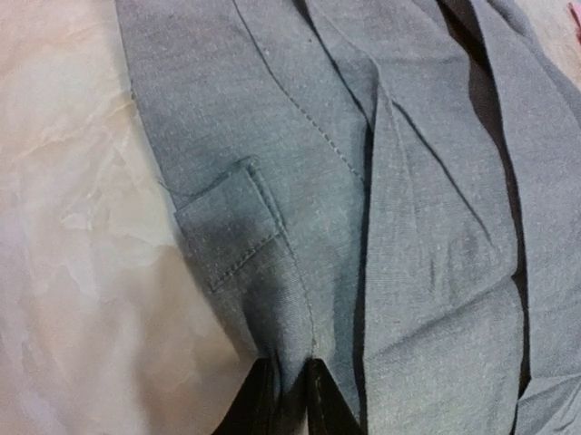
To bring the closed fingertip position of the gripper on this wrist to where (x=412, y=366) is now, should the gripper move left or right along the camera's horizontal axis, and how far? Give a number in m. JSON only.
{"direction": "right", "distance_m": 0.043}

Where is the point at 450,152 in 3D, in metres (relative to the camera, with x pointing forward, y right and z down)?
(0.105, 0.062, -0.023)

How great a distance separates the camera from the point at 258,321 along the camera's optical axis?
0.301 feet

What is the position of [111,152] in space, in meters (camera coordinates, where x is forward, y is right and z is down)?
(0.099, -0.065, -0.022)

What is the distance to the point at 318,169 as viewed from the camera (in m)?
0.101

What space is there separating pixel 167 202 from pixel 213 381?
6.5 cm

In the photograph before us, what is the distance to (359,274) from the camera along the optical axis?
9.7 cm

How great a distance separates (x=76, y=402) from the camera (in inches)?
3.22

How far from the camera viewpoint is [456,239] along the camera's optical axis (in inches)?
3.99

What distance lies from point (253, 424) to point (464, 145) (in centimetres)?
11.6

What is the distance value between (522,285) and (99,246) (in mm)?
161

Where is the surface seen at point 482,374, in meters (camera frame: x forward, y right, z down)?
(0.094, 0.077, 0.064)

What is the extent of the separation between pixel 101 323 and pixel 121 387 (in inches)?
0.96

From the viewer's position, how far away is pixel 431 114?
0.107 m

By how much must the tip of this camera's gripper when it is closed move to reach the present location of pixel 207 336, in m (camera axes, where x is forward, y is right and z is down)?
(0.004, -0.028, -0.010)

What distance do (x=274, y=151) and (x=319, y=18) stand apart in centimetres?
6.2

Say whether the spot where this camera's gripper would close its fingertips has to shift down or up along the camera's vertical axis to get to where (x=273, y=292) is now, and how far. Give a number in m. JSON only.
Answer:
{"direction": "up", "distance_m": 0.028}

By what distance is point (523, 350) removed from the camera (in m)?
0.095

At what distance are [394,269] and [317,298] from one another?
1.08 inches

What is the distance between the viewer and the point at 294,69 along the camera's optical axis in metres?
0.106

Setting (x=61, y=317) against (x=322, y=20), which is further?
(x=322, y=20)

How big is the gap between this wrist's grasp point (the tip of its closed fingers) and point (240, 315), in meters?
0.025

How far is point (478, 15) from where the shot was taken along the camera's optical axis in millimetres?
104
